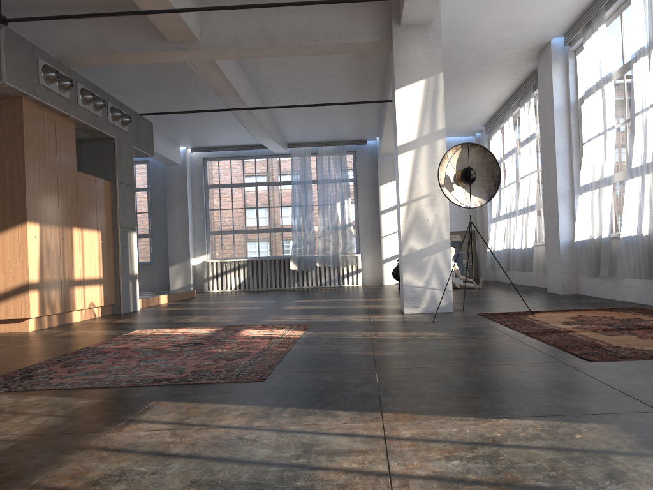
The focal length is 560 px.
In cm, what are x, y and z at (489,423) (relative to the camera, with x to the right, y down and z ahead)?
(54, 64, 218)

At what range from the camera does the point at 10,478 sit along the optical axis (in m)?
1.80

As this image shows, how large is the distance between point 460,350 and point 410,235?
9.87 feet

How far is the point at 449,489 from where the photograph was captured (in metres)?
1.57

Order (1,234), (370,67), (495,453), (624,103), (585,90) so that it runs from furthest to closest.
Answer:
(370,67)
(585,90)
(624,103)
(1,234)
(495,453)

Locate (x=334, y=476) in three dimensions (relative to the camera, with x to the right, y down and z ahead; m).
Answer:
(-0.05, 0.66, 1.70)

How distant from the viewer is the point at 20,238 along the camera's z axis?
6.47 m

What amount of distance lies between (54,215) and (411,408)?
244 inches

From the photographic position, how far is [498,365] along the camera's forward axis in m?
3.31

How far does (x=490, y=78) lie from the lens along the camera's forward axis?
1054 centimetres

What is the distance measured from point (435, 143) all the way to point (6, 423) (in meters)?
5.41

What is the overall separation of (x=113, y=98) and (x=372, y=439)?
8227mm

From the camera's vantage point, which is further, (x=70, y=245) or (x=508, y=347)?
(x=70, y=245)

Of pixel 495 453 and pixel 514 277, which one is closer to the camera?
pixel 495 453

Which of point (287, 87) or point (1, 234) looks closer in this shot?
point (1, 234)

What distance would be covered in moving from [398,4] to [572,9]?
2.65 metres

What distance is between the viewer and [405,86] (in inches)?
267

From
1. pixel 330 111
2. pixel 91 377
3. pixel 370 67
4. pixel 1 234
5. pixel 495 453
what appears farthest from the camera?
pixel 330 111

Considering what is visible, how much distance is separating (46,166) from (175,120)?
6.01 m

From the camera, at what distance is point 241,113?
10486 millimetres

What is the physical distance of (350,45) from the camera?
708 centimetres

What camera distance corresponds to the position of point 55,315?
710 cm

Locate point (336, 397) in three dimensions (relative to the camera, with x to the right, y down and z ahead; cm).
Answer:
(-7, 67, 271)
